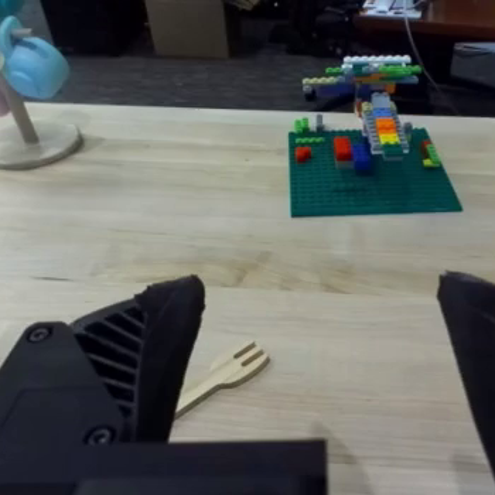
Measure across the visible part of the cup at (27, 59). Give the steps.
Actual size ~ 5.2 cm
Opposite edges: (10, 83), (42, 40)
Size in the image = sqrt((42 - 10)**2 + (83 - 40)**2) = 54 px
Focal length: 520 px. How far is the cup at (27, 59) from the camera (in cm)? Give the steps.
Depth = focal length * actual size / size in the image = 520 * 5.2 / 54 = 50.1 cm
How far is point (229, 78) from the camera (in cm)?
293.6
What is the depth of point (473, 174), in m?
0.53
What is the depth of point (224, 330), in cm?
37.3
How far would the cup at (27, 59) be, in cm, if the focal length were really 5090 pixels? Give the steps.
Depth = focal length * actual size / size in the image = 5090 * 5.2 / 54 = 490.1 cm
